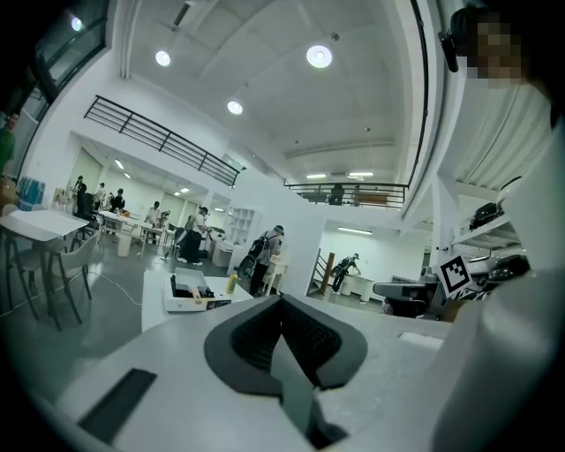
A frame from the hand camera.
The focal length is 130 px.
[INFO] nearer to lens (point (341, 158) / the pan near (187, 278)): The pan near (187, 278).
[INFO] deeper of point (239, 131) and point (250, 109): Point (239, 131).
[INFO] distance camera to point (394, 236): 384cm.
[INFO] distance camera to point (306, 219): 298cm.
[INFO] distance from camera to point (348, 250): 461cm.
[INFO] straight-line distance point (306, 219) to the pan near (187, 278): 262cm.
[INFO] point (271, 272) camera distance: 268cm.
